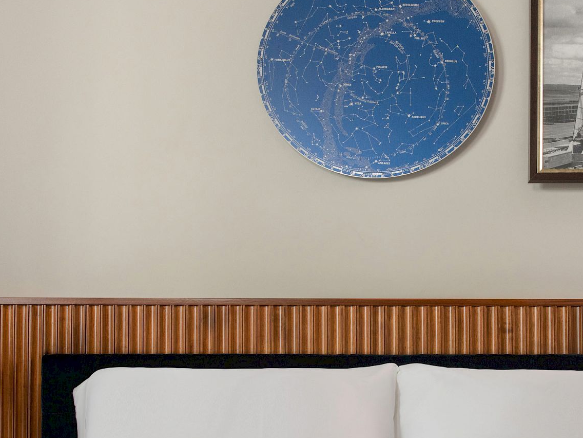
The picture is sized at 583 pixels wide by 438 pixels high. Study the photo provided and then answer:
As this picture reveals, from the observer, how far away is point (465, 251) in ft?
6.91

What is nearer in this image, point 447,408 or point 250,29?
point 447,408

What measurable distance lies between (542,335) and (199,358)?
1012mm

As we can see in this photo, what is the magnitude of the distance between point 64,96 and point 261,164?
25.4 inches

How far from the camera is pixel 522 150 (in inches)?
83.9

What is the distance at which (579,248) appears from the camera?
2.07 m

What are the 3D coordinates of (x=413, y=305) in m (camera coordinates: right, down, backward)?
(0.36, 0.26, -2.06)

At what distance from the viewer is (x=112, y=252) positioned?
2206 mm

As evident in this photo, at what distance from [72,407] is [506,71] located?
1.64 m

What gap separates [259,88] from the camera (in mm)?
2197

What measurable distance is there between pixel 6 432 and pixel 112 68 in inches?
44.9

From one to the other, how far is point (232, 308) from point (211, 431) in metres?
0.45

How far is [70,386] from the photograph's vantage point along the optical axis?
6.78 feet

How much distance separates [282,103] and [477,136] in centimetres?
61

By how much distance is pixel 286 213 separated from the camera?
217cm

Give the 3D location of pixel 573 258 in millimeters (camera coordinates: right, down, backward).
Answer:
(859, 120, -2071)

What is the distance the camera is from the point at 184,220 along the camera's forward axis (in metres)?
2.20

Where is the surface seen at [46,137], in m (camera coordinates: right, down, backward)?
(-0.75, -0.25, -2.26)

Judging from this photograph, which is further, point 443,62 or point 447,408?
point 443,62

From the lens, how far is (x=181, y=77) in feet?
7.36

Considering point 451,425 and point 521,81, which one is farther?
point 521,81
